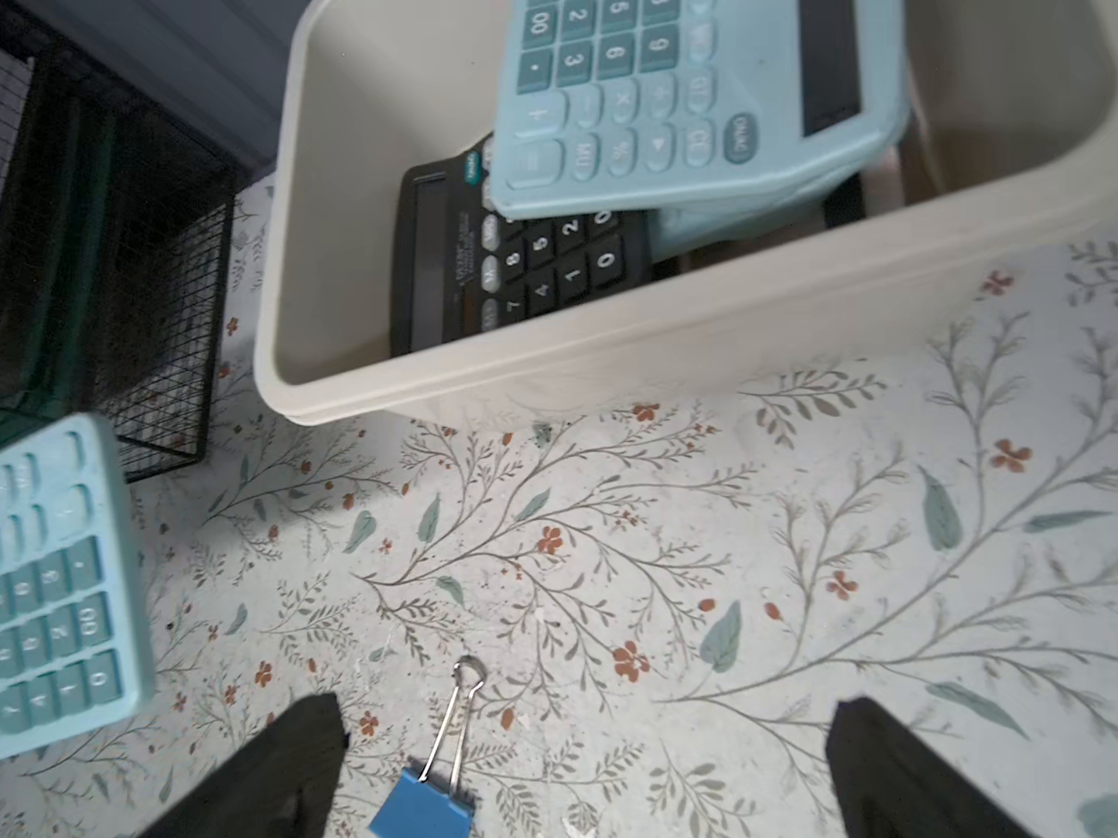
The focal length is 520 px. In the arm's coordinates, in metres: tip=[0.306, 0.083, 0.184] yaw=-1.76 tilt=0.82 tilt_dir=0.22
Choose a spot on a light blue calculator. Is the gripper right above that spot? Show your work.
Light blue calculator: pixel (702, 96)
Spot straight below the gripper: (739, 637)
Gap right in the picture ≈ 0.016 m, after correcting for the viewing angle (in raw pixels, the point is left of the landing spot)
Gap up in the picture ≈ 0.185 m
Picture right, in the arm's axes = (cos(yaw), sin(yaw)) = (cos(-1.76), sin(-1.76)) = (-0.188, -0.982)
Picture up, in the arm's axes = (-sin(yaw), cos(yaw)) = (0.982, -0.188)
Move = gap right · picture right + gap up · picture up = 0.016 · (-0.188, -0.982) + 0.185 · (0.982, -0.188) = (0.179, -0.050) m
Target = tip + move = (0.306, 0.083) + (0.179, -0.050) = (0.485, 0.033) m
Distance to move = √(0.179² + (-0.050)²) = 0.186 m
Lined up (within 0.02 m)? 0.186 ≥ 0.02, so no
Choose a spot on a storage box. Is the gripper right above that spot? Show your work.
Storage box: pixel (1048, 57)
Spot straight below the gripper: (739, 637)
Gap right in the picture ≈ 0.108 m
Gap up in the picture ≈ 0.148 m
Picture right, in the arm's axes = (cos(yaw), sin(yaw)) = (cos(-1.76), sin(-1.76)) = (-0.188, -0.982)
Picture up, in the arm's axes = (-sin(yaw), cos(yaw)) = (0.982, -0.188)
Move = gap right · picture right + gap up · picture up = 0.108 · (-0.188, -0.982) + 0.148 · (0.982, -0.188) = (0.125, -0.134) m
Target = tip + move = (0.306, 0.083) + (0.125, -0.134) = (0.431, -0.051) m
Distance to move = √(0.125² + (-0.134)²) = 0.183 m
Lined up (within 0.02 m)? 0.183 ≥ 0.02, so no
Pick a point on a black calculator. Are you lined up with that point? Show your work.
Black calculator: pixel (486, 270)
Spot straight below the gripper: (739, 637)
Gap right in the picture ≈ -0.096 m
Gap up in the picture ≈ 0.159 m
Picture right, in the arm's axes = (cos(yaw), sin(yaw)) = (cos(-1.76), sin(-1.76)) = (-0.188, -0.982)
Picture up, in the arm's axes = (-sin(yaw), cos(yaw)) = (0.982, -0.188)
Move = gap right · picture right + gap up · picture up = -0.096 · (-0.188, -0.982) + 0.159 · (0.982, -0.188) = (0.174, 0.064) m
Target = tip + move = (0.306, 0.083) + (0.174, 0.064) = (0.480, 0.147) m
Distance to move = √(0.174² + 0.064²) = 0.185 m
Lined up (within 0.02 m)? 0.185 ≥ 0.02, so no
